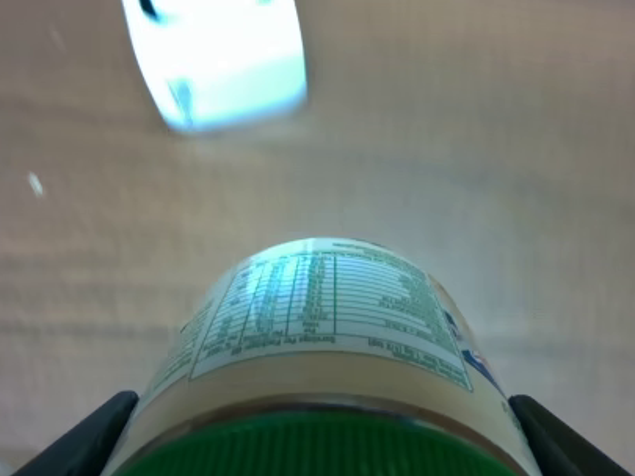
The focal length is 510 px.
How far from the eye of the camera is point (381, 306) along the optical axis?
0.289 ft

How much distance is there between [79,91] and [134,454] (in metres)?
0.320

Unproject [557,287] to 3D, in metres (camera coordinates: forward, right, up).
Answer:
(0.280, 0.135, -0.028)

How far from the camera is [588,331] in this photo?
27.2 cm

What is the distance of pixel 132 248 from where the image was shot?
296 millimetres

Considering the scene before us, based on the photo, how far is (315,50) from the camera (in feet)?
1.106

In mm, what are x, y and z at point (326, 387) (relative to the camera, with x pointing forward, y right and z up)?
(68, 1, -20)

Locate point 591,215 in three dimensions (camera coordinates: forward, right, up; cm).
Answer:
(29.4, 16.3, 1.3)

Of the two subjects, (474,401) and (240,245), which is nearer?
(474,401)

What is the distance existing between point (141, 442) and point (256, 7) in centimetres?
24.8

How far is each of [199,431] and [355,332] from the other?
0.089ft

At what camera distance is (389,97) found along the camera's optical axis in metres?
0.324

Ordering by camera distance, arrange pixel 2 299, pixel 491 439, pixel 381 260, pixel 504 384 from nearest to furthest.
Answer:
pixel 491 439 → pixel 381 260 → pixel 504 384 → pixel 2 299

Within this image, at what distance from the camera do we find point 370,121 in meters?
0.318

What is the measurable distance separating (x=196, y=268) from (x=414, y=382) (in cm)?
23.5

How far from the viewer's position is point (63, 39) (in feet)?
1.137

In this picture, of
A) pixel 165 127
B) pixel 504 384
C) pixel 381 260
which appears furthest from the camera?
pixel 165 127

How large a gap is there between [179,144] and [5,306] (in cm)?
13.3

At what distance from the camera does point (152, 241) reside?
29.7cm

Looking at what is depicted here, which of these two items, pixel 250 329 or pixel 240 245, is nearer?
pixel 250 329

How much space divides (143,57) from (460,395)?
255 mm

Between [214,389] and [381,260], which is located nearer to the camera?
[214,389]

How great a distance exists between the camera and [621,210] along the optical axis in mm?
294
